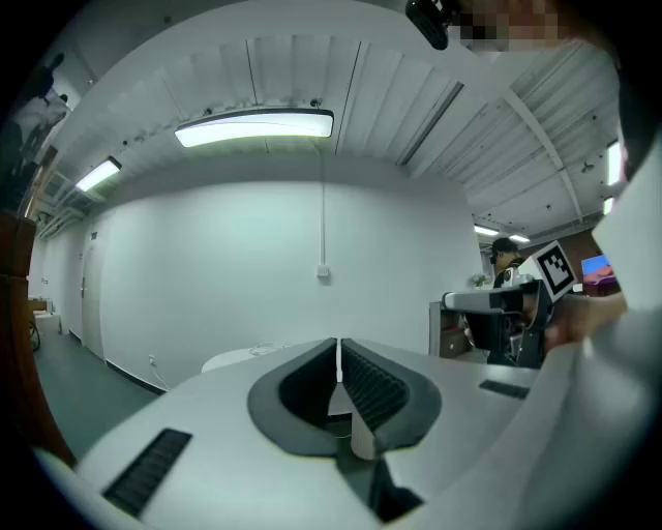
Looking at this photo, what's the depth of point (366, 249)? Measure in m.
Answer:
1.319 m
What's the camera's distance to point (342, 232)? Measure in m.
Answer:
1.311 m
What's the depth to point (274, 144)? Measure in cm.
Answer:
126.8 cm
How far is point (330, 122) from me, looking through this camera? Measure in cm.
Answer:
80.0 cm
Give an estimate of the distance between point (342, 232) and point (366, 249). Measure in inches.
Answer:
10.0 in
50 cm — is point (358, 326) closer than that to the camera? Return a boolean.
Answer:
false
